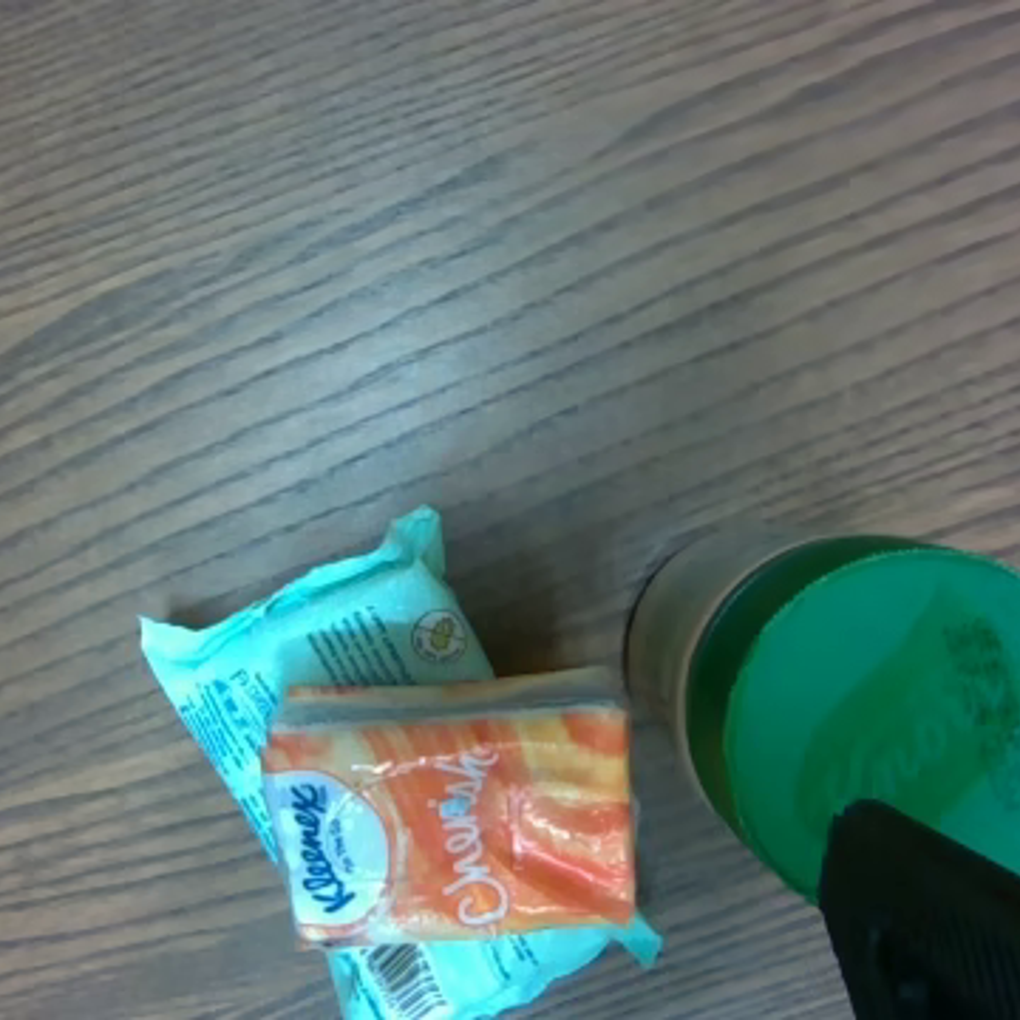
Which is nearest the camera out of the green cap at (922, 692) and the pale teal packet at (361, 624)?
The green cap
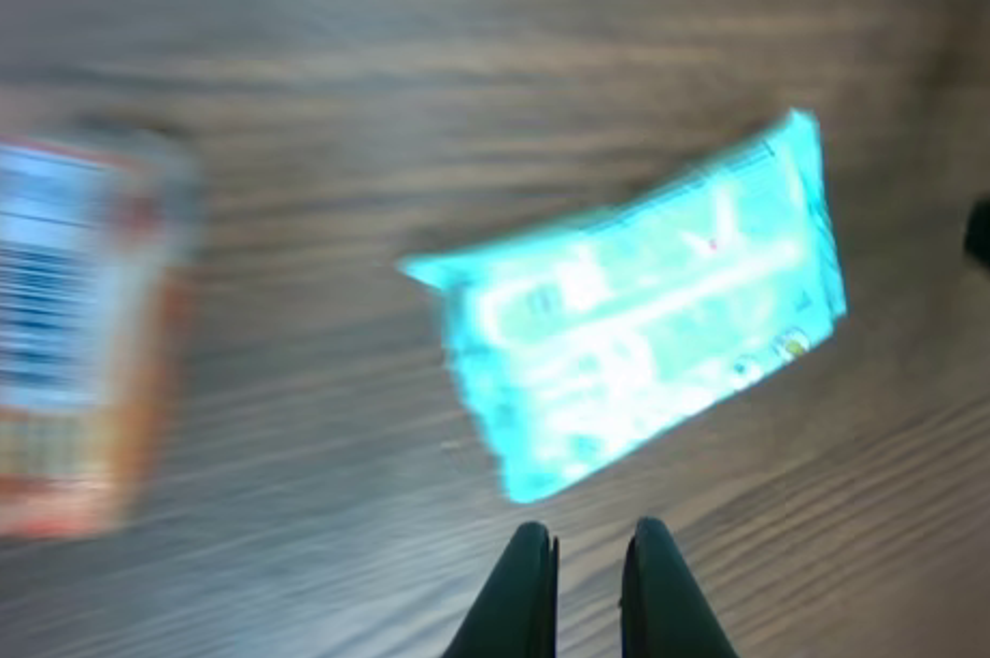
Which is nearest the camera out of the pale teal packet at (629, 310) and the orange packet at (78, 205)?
The orange packet
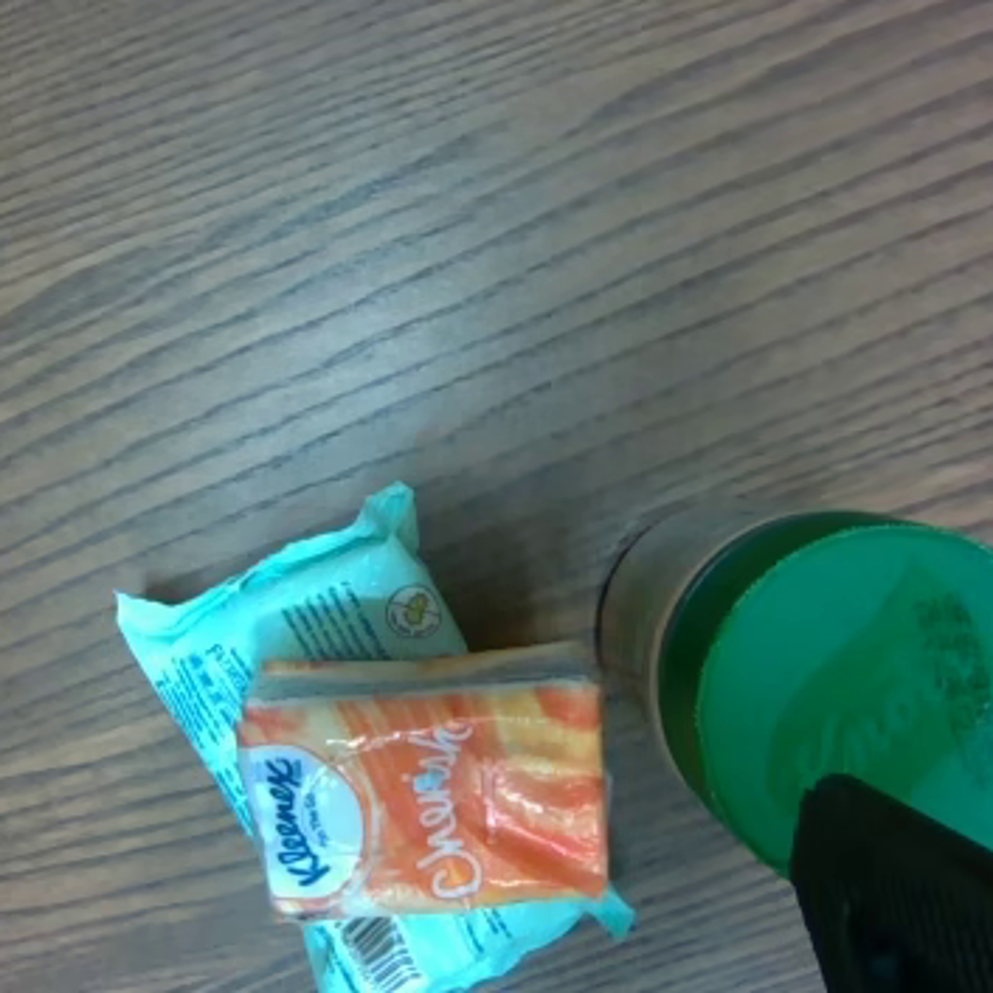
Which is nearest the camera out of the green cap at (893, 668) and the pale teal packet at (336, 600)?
The green cap
